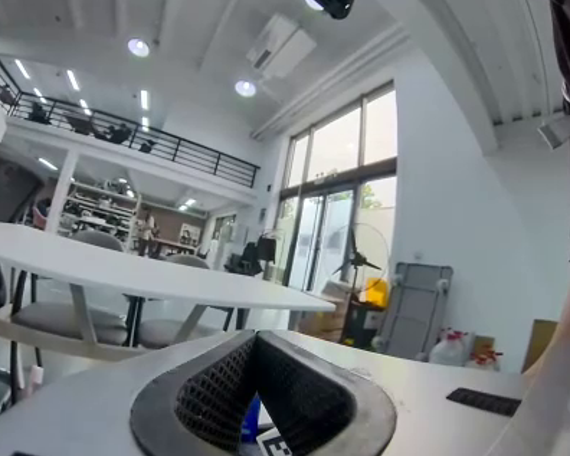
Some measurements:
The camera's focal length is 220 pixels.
### Camera distance of the spot at pixel (x=419, y=156) in m? Number only.
2.64

### What's the length of the vector from the spot at pixel (x=441, y=266) to the spot at pixel (x=177, y=89) in m? Number only.
7.01

### What's the depth to the spot at pixel (x=282, y=53) in m? Number only.
3.83

### How far does the camera sit from the spot at pixel (x=311, y=160) in m? Number only.
5.06

### Say which is nearer to the lens: the spot at pixel (x=91, y=179) or the spot at pixel (x=441, y=266).
spot at pixel (x=441, y=266)

### distance from camera to the spot at pixel (x=177, y=89) in m? Number only.
5.06

